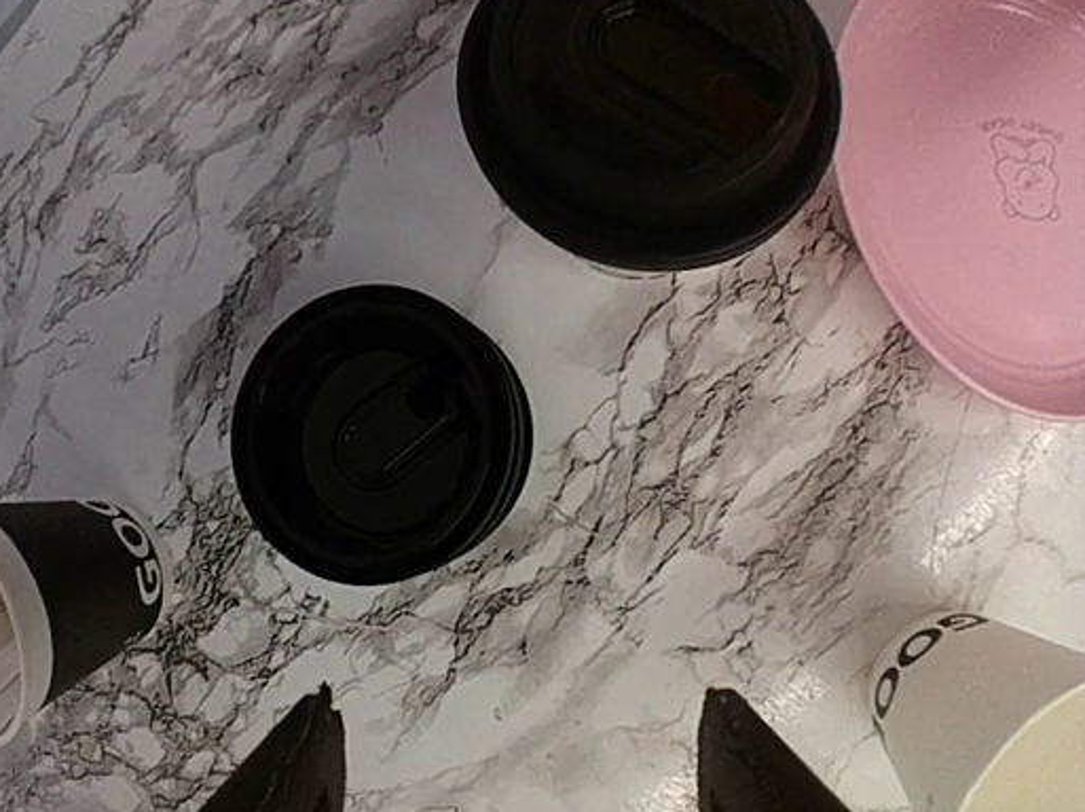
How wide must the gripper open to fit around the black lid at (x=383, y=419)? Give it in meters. 0.090
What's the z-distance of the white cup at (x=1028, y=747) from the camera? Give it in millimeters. 133
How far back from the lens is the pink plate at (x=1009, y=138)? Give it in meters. 0.235
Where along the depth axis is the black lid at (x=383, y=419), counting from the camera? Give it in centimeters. 22.2
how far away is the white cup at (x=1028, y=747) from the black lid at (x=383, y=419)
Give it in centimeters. 21.3
